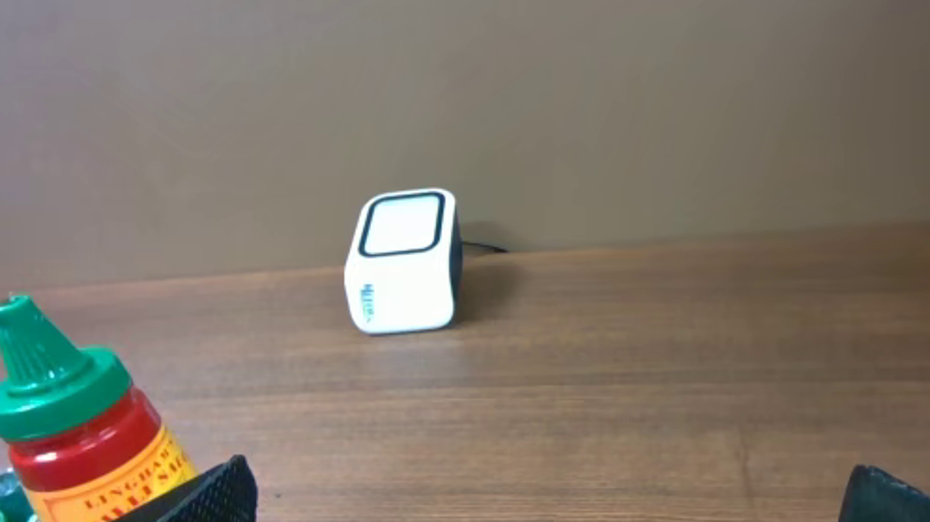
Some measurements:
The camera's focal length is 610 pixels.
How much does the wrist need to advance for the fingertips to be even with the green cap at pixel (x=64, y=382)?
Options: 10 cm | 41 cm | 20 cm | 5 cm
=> 10 cm
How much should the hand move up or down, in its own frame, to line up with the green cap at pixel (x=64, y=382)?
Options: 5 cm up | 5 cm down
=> 5 cm down
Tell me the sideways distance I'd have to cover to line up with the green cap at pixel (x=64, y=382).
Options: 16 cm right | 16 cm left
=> 16 cm left
